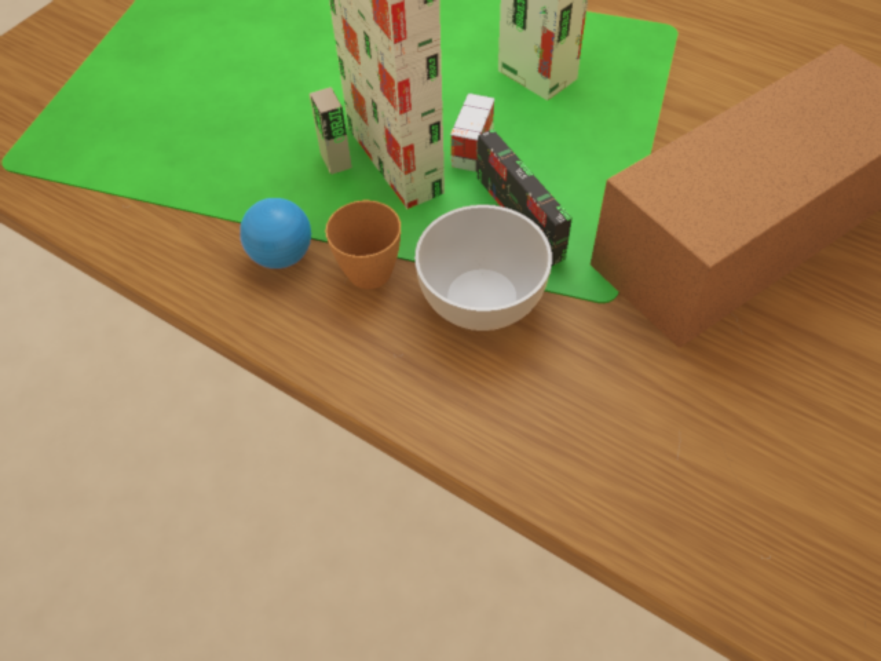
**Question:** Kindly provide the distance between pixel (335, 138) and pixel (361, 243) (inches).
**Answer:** 4.0 inches

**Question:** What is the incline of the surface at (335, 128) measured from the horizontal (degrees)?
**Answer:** 90°

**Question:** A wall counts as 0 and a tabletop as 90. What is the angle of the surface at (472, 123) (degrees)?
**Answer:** 90°

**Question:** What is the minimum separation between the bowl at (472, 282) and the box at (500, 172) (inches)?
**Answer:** 0.5 inches

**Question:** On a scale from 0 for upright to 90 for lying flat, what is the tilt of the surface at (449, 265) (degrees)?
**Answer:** 40°

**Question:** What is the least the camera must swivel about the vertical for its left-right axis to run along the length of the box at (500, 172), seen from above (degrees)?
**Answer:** 61°

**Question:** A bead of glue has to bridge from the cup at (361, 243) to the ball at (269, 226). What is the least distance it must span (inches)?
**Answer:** 0.9 inches

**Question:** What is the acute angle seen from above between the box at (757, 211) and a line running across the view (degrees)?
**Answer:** 36°

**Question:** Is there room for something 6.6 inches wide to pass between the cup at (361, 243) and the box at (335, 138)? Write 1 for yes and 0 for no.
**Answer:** 0

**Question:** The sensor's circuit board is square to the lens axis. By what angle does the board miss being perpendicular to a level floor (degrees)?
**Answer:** 55°

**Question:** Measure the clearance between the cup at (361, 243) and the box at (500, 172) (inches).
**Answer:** 4.0 inches

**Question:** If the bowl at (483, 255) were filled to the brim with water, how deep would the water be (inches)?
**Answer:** 2.0 inches

